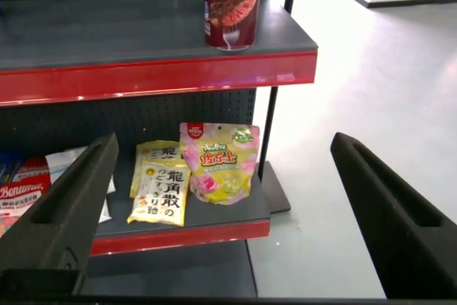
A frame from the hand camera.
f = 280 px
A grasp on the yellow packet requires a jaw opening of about 11.8 centimeters.
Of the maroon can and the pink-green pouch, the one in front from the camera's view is the maroon can.
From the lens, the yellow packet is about 71.1 centimeters away.
